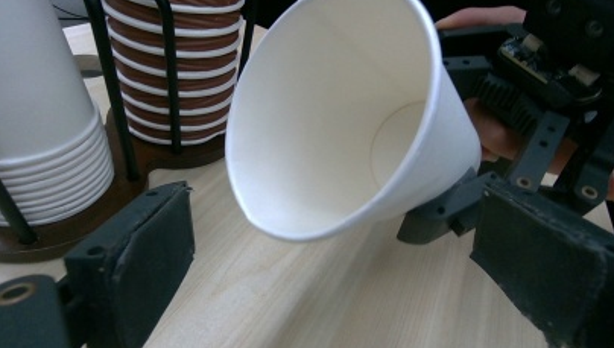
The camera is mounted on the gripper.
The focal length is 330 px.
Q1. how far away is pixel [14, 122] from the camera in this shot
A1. I'd say 5.6 inches.

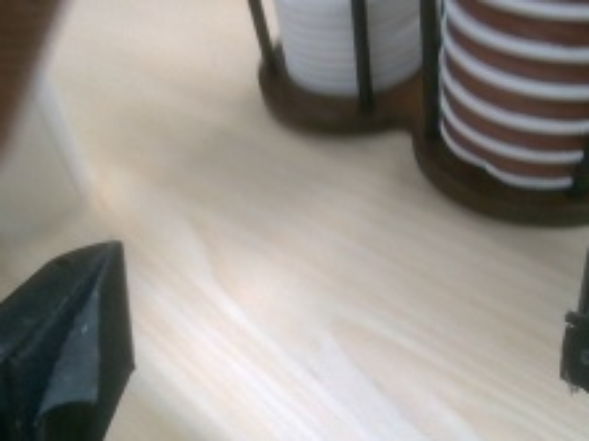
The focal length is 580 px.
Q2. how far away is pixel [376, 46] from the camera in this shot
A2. I'd say 10.4 inches.

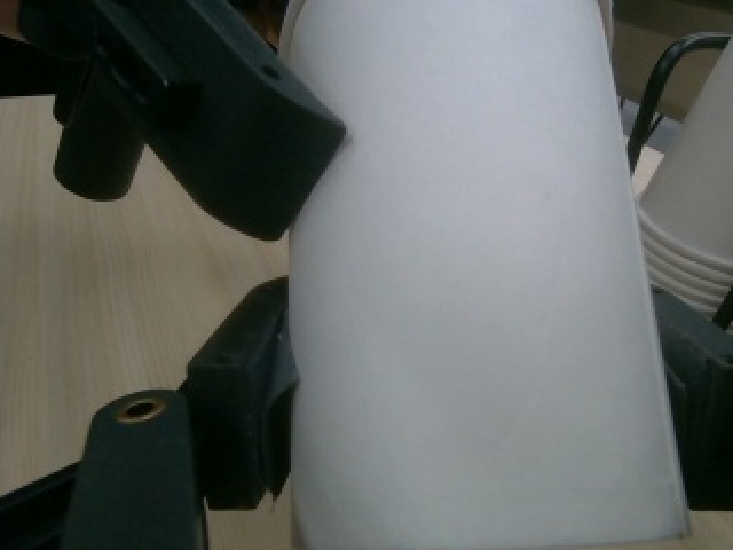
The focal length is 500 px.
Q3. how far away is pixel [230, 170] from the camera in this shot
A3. I'd say 3.1 inches.

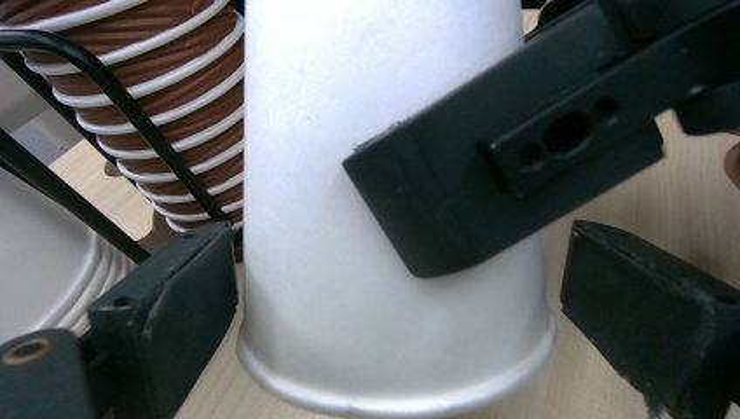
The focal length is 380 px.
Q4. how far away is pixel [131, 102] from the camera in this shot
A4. I'd say 5.4 inches.

